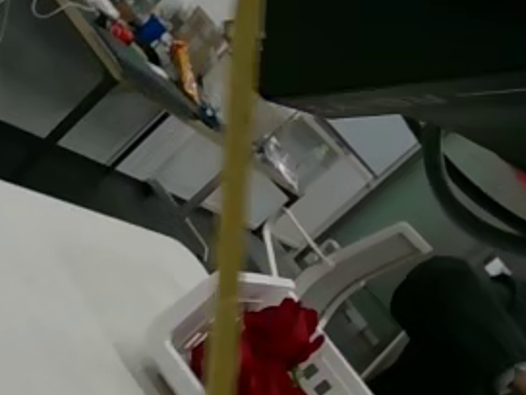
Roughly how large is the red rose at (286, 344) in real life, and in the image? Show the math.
Physical size ≈ 6.6 cm
Endpoints: (274, 307), (294, 366)
Size in pixels = √((294 − 274)² + (366 − 307)²) = 62 px
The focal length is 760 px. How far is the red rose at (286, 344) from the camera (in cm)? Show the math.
Depth = focal length × physical size ÷ size in pixels = 760 × 6.6 ÷ 62 = 80.9 cm
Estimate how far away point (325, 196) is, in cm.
523.7
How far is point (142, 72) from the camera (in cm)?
205.4
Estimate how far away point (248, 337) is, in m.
0.797
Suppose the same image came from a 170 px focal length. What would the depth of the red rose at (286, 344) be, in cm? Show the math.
Depth = focal length × physical size ÷ size in pixels = 170 × 6.6 ÷ 62 = 18.1 cm
